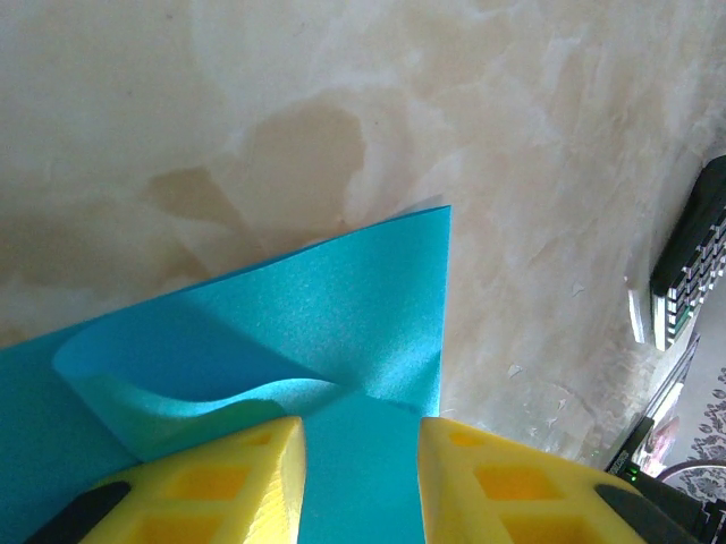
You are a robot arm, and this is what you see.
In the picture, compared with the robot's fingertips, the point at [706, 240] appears higher.
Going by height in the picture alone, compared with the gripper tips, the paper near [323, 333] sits higher.
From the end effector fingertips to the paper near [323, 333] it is 25 millimeters.
